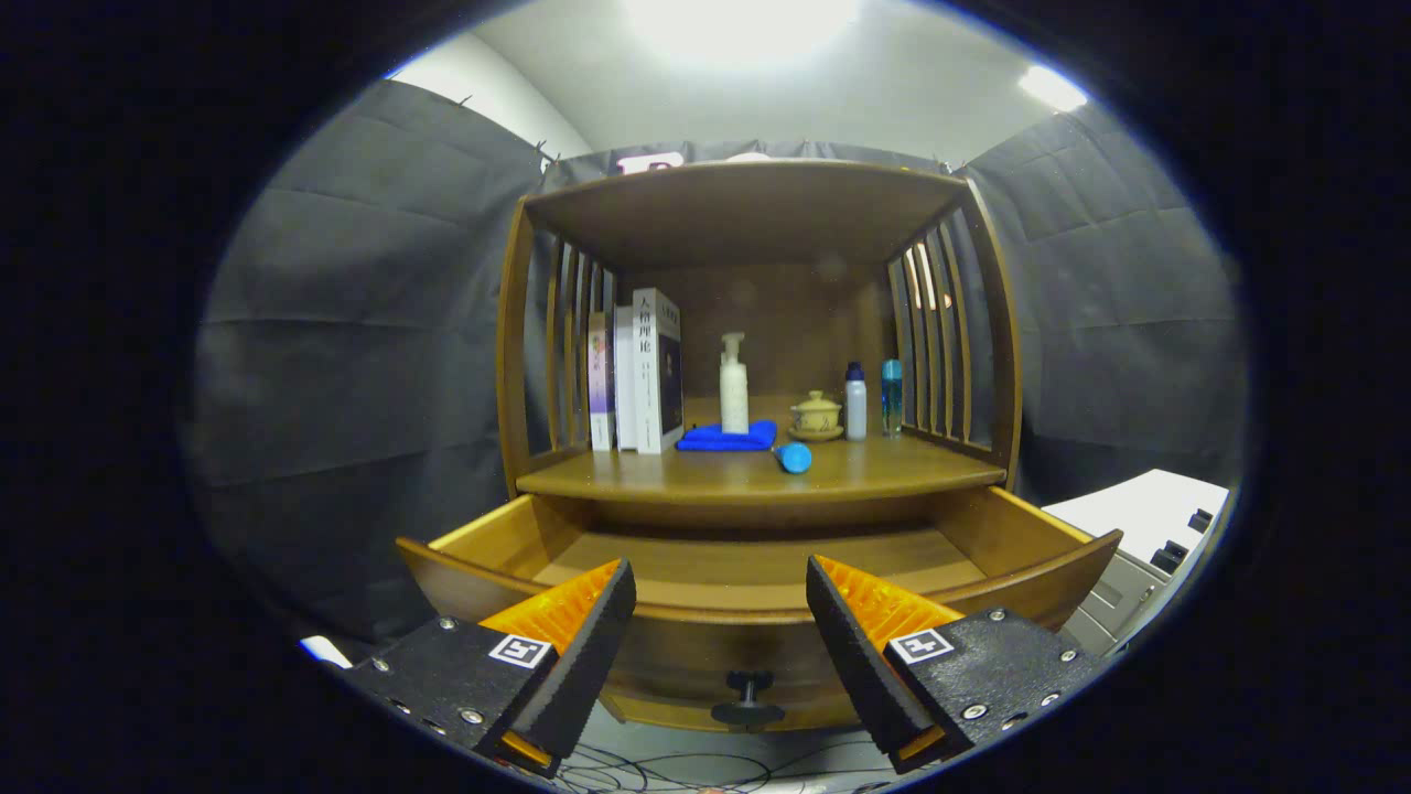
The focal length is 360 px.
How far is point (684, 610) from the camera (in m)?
0.150
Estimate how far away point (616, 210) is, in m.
0.388
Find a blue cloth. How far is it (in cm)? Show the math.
Position in the image: (702, 439)
Edge pixels: (685, 435), (776, 435)
Span in the image = 776 - 685 = 91 px
Real span ≈ 13.4 cm
Distance = focal length × real span / span in the image = 360 × 13.4 / 91 = 53.0 cm
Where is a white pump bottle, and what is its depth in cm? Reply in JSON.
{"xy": [732, 371], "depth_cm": 55.2}
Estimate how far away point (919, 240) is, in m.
0.433
